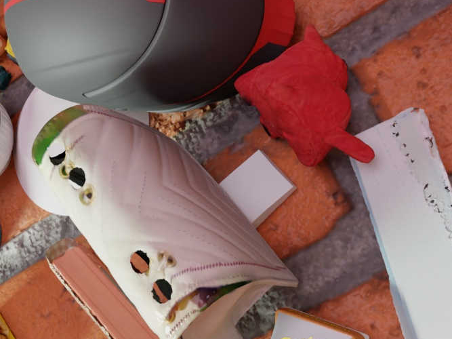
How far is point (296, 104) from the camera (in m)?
0.454
